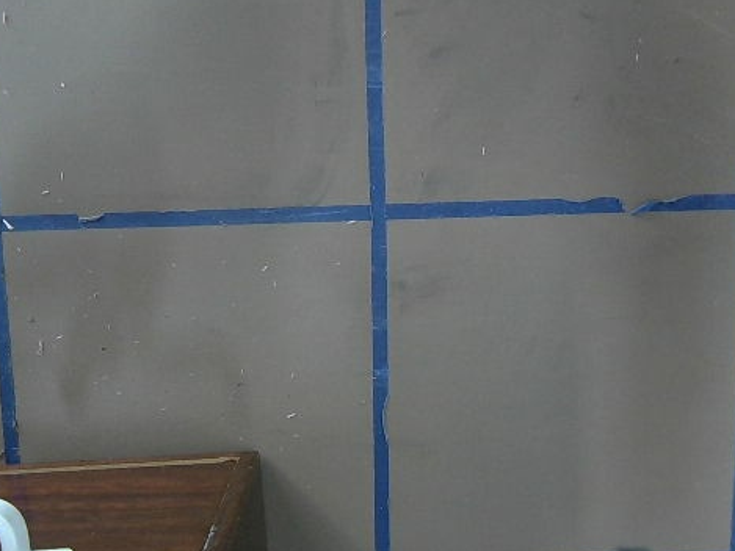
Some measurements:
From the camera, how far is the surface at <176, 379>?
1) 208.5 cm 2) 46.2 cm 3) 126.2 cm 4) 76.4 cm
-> 2
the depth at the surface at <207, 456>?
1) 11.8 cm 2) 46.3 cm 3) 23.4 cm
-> 2
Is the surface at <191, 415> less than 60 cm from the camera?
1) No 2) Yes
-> 2
